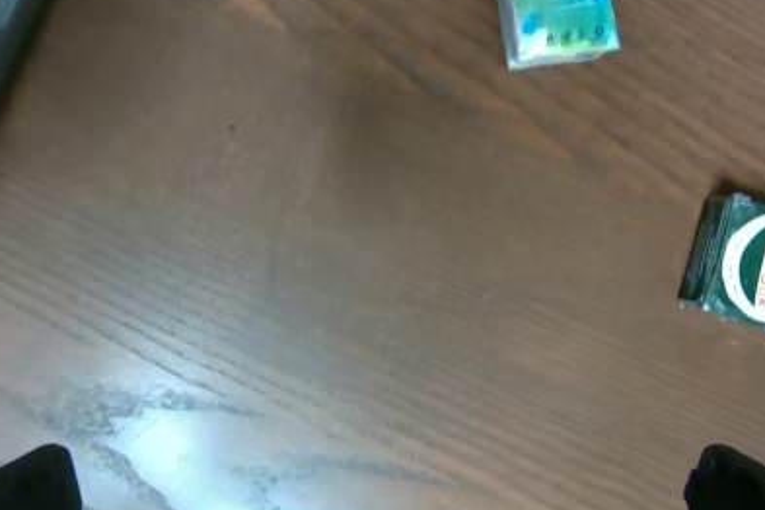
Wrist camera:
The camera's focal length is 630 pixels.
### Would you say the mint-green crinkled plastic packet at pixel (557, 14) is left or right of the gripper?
Right

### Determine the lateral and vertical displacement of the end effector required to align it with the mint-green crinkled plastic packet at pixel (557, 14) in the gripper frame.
3.4 in right, 1.8 in up

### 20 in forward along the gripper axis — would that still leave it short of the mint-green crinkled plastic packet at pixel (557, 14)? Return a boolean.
False

